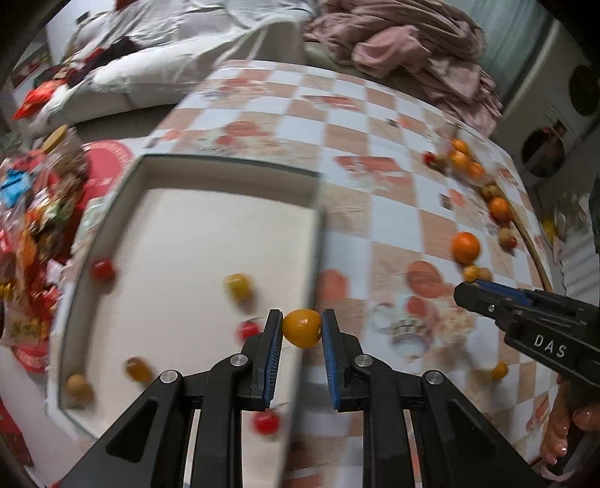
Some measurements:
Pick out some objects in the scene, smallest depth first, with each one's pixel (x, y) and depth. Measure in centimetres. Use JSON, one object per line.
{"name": "brown round fruit", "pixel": [137, 368], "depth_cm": 13.0}
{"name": "red cherry tomato", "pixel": [266, 422], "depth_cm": 13.3}
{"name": "red cherry tomato", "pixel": [246, 329], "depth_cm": 16.1}
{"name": "white rectangular tray", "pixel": [149, 285], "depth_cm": 17.7}
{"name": "brown round fruit", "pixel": [485, 191], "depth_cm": 29.0}
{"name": "red cherry tomato", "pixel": [429, 158], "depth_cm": 29.2}
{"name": "clear plastic bag", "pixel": [479, 151], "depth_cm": 31.0}

